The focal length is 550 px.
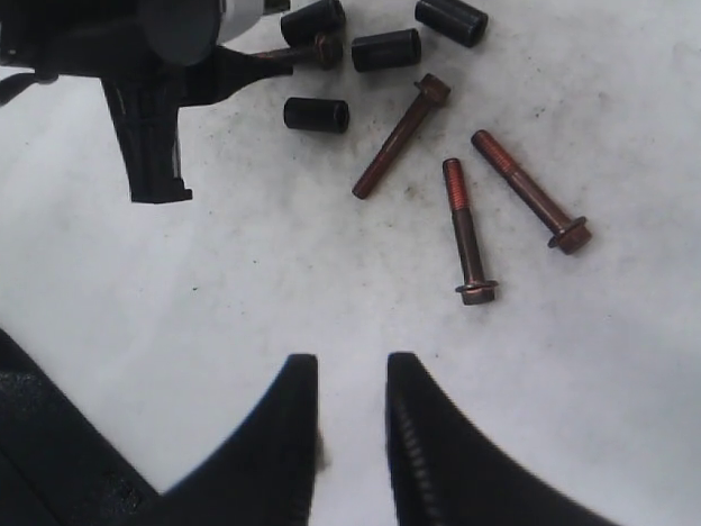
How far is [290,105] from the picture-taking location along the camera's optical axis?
0.999ft

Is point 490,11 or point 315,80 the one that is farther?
point 315,80

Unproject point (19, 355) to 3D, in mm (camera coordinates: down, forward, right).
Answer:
(67, 409, -241)

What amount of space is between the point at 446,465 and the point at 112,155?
1.198 ft

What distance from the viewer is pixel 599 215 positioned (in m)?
0.255

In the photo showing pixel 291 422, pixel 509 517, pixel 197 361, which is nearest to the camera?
pixel 509 517

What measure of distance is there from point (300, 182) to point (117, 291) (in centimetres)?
15.5

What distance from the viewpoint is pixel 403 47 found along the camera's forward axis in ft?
0.909

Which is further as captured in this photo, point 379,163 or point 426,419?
point 379,163

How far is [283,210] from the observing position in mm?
324

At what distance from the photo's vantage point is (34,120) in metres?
0.411

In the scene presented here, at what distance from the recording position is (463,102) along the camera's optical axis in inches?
11.04

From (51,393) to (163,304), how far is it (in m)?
0.116

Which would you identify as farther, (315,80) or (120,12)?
(315,80)

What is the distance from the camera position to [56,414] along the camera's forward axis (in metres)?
0.392

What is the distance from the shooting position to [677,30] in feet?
0.792

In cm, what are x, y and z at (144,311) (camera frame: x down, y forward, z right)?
(3.2, 36.7, -13.6)

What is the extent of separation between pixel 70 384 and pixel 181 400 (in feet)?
0.322

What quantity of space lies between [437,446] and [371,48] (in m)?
0.246

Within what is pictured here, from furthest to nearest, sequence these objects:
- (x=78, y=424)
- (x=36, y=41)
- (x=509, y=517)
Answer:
(x=78, y=424) → (x=36, y=41) → (x=509, y=517)

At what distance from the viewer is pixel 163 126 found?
230mm

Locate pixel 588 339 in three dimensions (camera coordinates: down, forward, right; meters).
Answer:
(0.036, 0.258, 0.110)

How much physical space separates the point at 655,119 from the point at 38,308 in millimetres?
410
